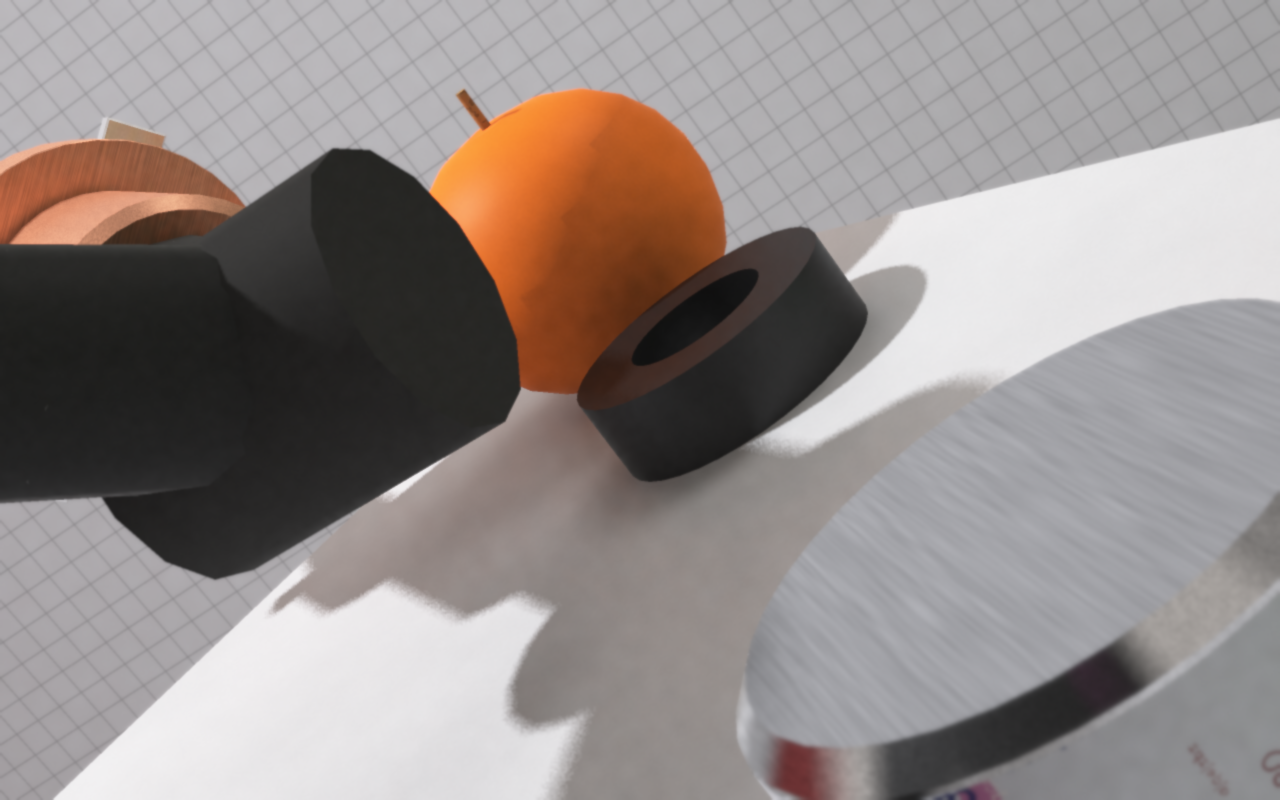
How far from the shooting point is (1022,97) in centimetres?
262.2

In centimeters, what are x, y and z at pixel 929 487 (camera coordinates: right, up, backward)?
(3.6, -1.1, -28.2)

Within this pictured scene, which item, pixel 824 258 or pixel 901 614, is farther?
pixel 824 258

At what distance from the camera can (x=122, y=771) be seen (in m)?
0.530

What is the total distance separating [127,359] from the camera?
36.9 cm

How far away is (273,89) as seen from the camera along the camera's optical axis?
2.674 m

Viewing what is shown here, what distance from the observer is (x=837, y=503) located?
0.395 metres

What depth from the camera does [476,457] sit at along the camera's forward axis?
56.4 centimetres

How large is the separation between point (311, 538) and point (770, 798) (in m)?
2.608

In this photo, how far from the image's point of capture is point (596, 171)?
501mm

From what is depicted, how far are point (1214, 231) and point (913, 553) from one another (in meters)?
0.145

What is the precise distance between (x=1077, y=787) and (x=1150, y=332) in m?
0.074

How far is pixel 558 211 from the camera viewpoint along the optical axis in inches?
19.59

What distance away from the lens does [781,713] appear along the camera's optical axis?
25.6 centimetres

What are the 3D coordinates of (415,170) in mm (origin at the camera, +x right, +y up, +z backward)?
(-264, 270, -2700)

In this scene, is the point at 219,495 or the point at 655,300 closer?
the point at 219,495

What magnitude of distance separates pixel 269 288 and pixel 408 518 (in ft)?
0.603

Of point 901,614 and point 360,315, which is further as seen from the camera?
point 360,315

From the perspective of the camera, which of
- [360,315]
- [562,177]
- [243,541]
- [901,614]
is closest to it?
[901,614]

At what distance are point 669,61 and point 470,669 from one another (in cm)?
223.6

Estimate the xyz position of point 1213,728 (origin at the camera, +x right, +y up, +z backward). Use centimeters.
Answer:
(5.6, -3.2, -22.3)

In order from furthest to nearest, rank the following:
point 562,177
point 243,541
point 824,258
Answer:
point 562,177 → point 824,258 → point 243,541
